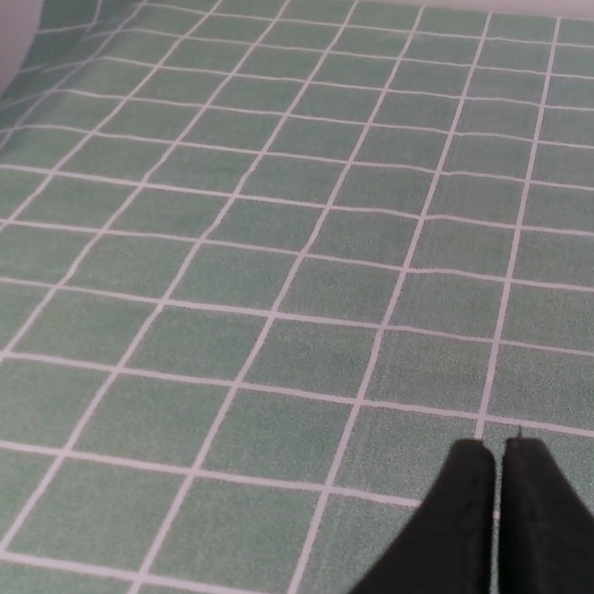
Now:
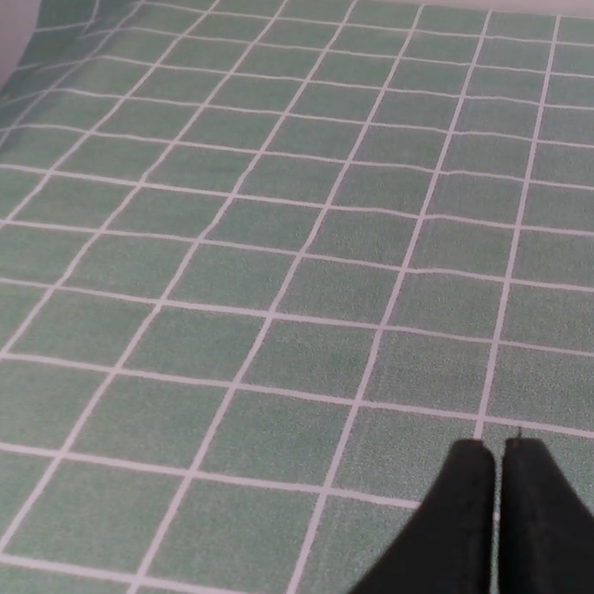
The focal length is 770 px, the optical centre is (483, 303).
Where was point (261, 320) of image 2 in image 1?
[263, 319]
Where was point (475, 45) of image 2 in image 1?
[476, 47]
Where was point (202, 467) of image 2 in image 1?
[204, 465]
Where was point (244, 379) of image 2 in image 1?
[246, 379]
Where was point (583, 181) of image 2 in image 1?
[583, 182]
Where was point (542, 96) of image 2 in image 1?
[542, 97]
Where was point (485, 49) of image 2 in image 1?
[486, 51]
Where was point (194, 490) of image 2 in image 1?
[196, 488]
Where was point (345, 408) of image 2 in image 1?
[347, 408]
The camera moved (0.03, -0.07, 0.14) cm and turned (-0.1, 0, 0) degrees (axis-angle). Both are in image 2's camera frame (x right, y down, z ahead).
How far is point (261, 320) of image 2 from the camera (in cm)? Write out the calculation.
In image 1: (263, 319)
Lens distortion: small
Without the rotation = (263, 319) rotated by (0.1, 0, 0) degrees = (263, 318)
Parallax in x = 263 - 261 = 2 px, too small to triangulate
Estimated depth: about 31.9 cm
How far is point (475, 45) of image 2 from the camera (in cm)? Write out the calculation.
In image 1: (476, 47)
Lens distortion: small
Without the rotation = (476, 47) rotated by (0.1, 0, 0) degrees = (476, 46)
Parallax in x = 476 - 475 = 1 px, too small to triangulate
Estimated depth: about 49.7 cm
